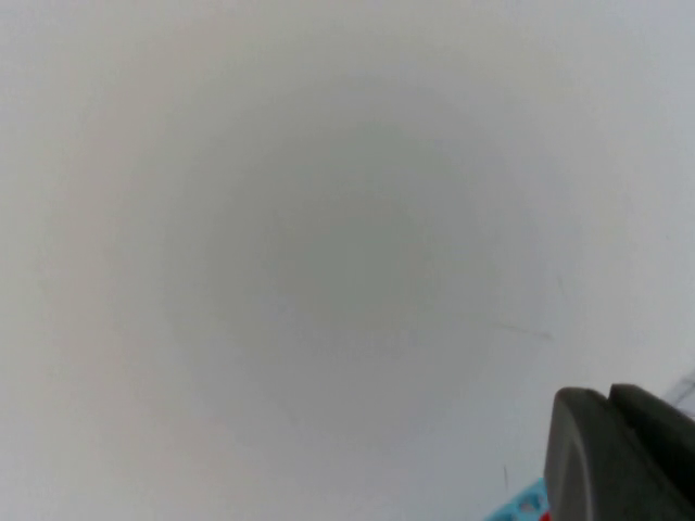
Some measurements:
the surface at (572, 305) depth (from camera) = 0.686 meters
Distance (the rack near (521, 506), the surface at (572, 305)) = 0.207 meters
depth at the rack near (521, 506) = 0.634 meters
closer: the surface at (616, 428) or the surface at (24, 35) = The surface at (616, 428)
the surface at (35, 468) camera range = 0.489 meters
